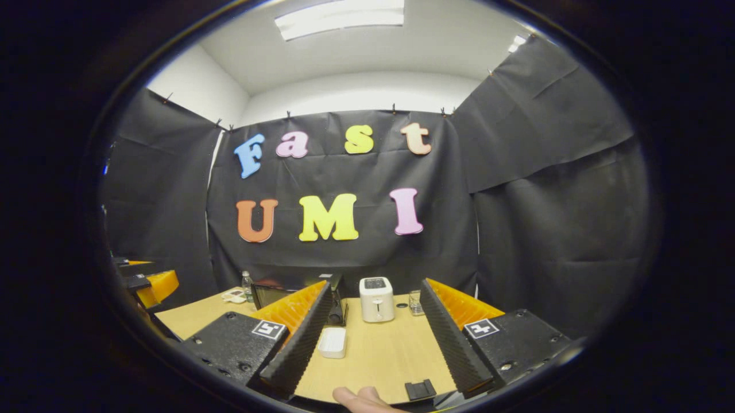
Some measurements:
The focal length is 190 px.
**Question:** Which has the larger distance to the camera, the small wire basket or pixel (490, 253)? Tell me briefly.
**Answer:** I can't spot any small wire basket.

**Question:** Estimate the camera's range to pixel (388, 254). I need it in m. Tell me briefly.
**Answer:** 1.020 m from the camera.

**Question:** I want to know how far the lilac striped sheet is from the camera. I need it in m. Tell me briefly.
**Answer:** I don't see a lilac striped sheet.

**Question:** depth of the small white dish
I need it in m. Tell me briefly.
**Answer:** 0.408 m from the camera.

